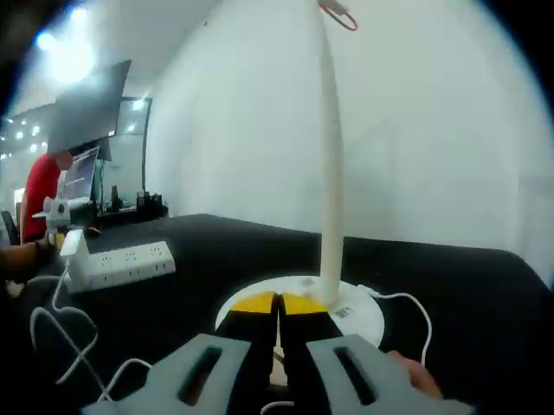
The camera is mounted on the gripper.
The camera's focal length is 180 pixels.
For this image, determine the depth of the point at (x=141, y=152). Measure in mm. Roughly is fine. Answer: 1975
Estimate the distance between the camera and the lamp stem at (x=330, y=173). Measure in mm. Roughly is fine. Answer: 132
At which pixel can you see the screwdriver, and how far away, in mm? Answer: No screwdriver in this image.
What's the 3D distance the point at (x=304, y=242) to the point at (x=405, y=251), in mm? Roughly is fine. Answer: 214
